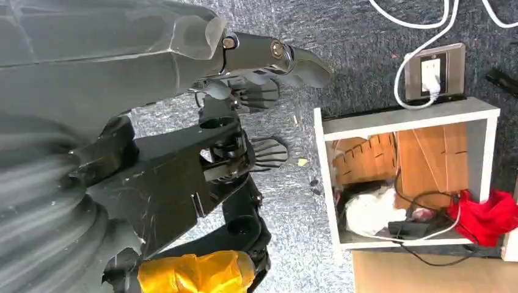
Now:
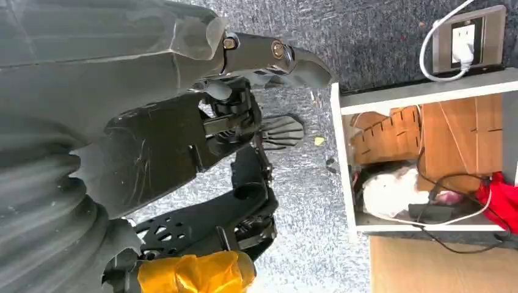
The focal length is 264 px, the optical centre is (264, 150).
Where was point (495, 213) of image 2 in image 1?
[464, 228]
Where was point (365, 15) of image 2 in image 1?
[344, 47]
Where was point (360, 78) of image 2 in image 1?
[340, 104]
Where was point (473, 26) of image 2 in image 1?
[438, 60]
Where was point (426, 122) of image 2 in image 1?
[401, 145]
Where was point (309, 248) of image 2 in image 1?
[294, 265]
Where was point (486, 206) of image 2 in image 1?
[456, 222]
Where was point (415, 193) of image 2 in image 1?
[393, 211]
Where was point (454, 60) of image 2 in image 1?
[423, 89]
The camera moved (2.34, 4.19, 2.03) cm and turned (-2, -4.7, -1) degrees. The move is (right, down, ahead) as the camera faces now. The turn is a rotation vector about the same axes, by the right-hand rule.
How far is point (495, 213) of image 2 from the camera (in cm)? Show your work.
In image 1: (464, 228)
Lens distortion: small
Without the rotation = (464, 228) rotated by (2, 4.7, 1) degrees = (497, 227)
Parallax in y = 227 - 213 = 14 px
Pixels from centre = 227 - 150 = 77 px
Depth = (focal length * move down - pixels from centre * move ahead) / parallax = (264 * 4.19 - 77 * 2.03) / 14 = (1106.16 - 156.31) / 14 = 949.85 / 14 = 67.8 cm
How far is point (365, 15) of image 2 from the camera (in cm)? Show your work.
In image 1: (344, 47)
Lens distortion: small
Without the rotation = (344, 47) rotated by (2, 4.7, 1) degrees = (372, 35)
Parallax in y = 35 - 15 = 20 px
Pixels from centre = 35 - 150 = -115 px
Depth = (focal length * move down - pixels from centre * move ahead) / parallax = (264 * 4.19 - (-115) * 2.03) / 20 = (1106.16 - (-233.45)) / 20 = 1339.61 / 20 = 67.0 cm
